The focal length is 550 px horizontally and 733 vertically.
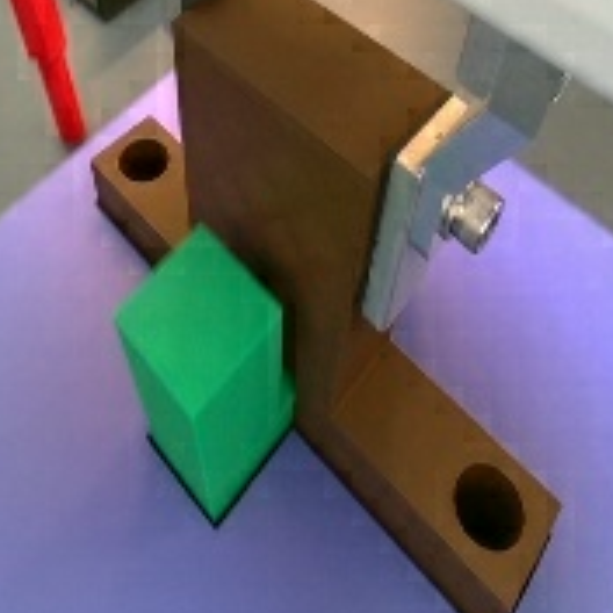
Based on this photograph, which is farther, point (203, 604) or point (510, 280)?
point (510, 280)

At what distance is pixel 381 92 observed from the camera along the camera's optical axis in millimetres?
130

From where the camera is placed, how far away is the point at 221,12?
5.58 inches

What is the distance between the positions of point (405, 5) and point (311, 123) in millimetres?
280

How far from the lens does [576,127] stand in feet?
1.068

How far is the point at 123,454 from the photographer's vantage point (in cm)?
17.0

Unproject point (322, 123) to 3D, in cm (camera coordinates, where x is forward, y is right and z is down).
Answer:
(12.2, 0.3, -3.1)

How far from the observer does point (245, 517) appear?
0.165 m

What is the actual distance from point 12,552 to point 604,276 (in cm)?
21.6

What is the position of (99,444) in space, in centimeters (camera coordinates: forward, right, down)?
(17.1, -6.7, 3.3)

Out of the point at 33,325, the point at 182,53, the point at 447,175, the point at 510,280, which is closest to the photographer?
the point at 447,175

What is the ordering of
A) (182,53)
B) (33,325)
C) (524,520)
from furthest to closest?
1. (33,325)
2. (524,520)
3. (182,53)

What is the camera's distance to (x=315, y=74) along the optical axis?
0.131m

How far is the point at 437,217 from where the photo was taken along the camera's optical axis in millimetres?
118

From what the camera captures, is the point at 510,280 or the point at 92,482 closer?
the point at 92,482

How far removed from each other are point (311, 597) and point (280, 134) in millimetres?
97

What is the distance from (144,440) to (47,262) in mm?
70

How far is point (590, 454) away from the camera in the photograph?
182mm

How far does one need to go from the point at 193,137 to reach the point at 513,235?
13.0 cm

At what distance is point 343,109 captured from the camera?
12.5 centimetres

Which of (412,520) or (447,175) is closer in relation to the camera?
(447,175)

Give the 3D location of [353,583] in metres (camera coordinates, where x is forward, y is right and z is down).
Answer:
(0.159, 0.013, 0.060)

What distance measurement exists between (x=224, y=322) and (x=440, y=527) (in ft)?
0.258
